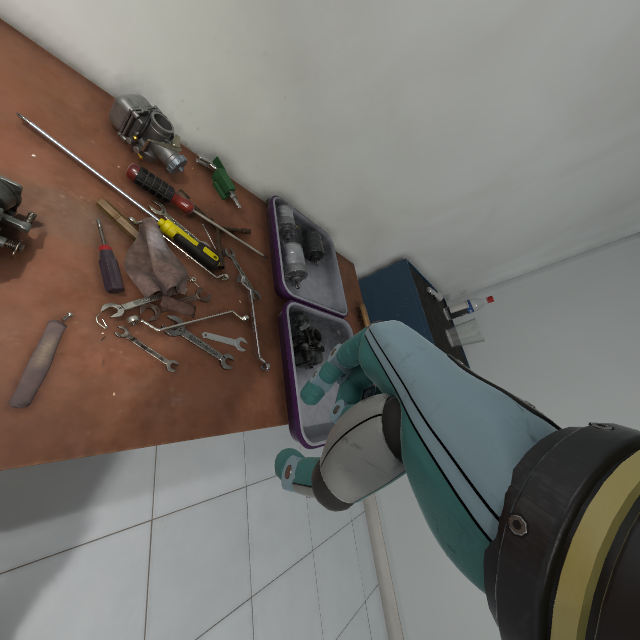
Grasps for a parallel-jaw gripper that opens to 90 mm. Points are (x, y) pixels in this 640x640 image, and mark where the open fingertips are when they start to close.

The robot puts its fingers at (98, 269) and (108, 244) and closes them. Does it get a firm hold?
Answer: No

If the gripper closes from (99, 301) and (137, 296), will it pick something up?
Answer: No

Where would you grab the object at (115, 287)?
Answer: [[85, 253], [118, 255]]

